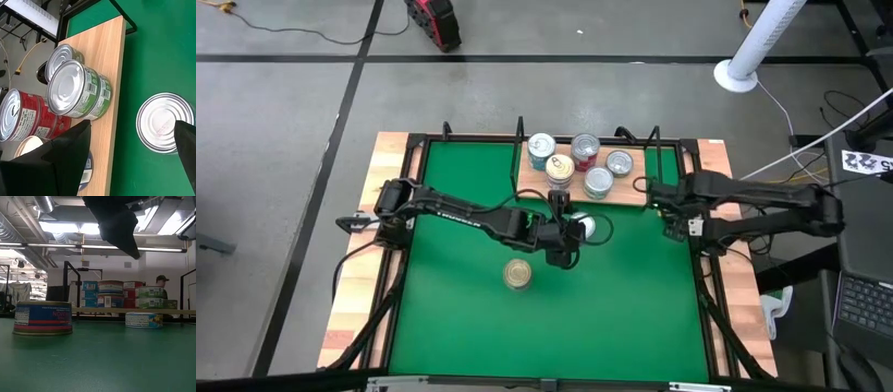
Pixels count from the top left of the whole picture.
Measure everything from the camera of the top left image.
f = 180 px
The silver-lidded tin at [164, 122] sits 14.0 cm from the gripper's fingertips.
